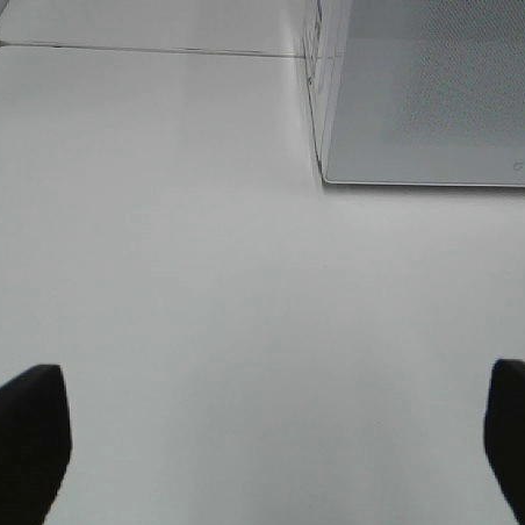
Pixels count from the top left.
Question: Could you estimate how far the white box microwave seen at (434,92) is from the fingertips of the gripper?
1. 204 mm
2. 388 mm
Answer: 2

